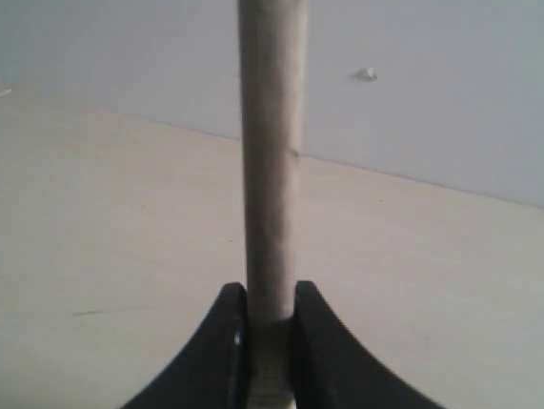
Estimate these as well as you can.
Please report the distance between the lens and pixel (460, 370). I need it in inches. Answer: 14.3 in.
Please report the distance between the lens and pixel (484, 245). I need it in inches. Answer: 20.0 in.
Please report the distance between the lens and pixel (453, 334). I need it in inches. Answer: 15.5 in.
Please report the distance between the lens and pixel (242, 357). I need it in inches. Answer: 3.7 in.
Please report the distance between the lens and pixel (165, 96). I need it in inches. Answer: 25.2 in.
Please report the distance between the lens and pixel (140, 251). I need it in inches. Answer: 16.8 in.
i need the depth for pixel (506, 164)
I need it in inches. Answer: 22.5 in.
